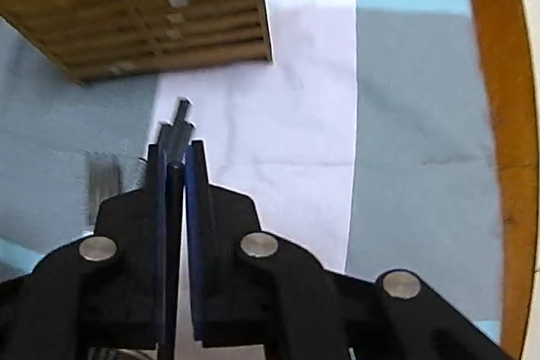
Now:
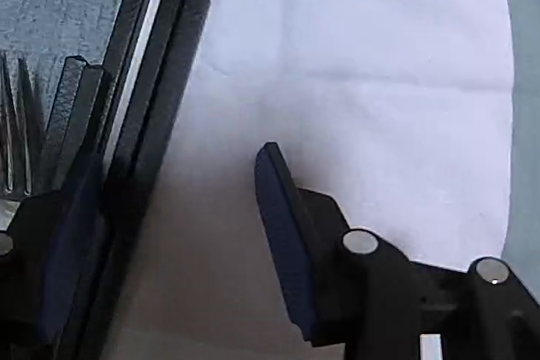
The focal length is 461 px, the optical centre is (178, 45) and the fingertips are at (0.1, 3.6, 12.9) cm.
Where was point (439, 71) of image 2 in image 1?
[310, 157]
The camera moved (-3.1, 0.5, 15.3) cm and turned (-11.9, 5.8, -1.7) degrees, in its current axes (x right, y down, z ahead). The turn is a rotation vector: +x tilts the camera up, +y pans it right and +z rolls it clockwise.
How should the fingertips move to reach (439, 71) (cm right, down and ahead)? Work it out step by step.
In image 1: (310, 157)
Lens distortion: too large to triangulate
Depth ≈ 12.7 cm
Right of the camera ≈ 8.1 cm
Down from the camera ≈ 0.8 cm
Offset = (right, down, depth) − fingertips = (8.1, 0.8, 12.7) − (0.1, 3.6, 12.9) = (8.0, -2.8, -0.2) cm
Between the fingers? no
